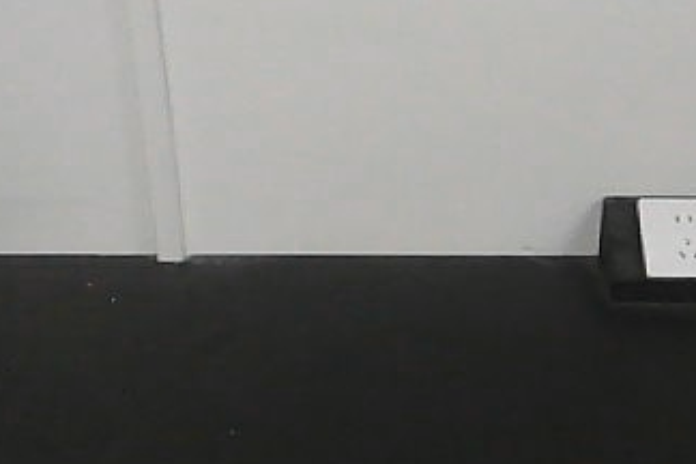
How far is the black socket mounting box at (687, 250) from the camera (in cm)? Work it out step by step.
Real size ≈ 11.2 cm
Edge pixels: (687, 194), (687, 306)
Apparent size = 306 − 194 = 112 px
Focal length ≈ 1060 px
Depth = focal length × real size ÷ apparent size = 1060 × 11.2 ÷ 112 = 106.0 cm
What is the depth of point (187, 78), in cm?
100.0
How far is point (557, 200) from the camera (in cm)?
105.6
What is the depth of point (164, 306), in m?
0.992
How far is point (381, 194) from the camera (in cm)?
105.4
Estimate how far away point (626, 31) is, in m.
0.978
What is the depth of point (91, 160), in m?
1.040
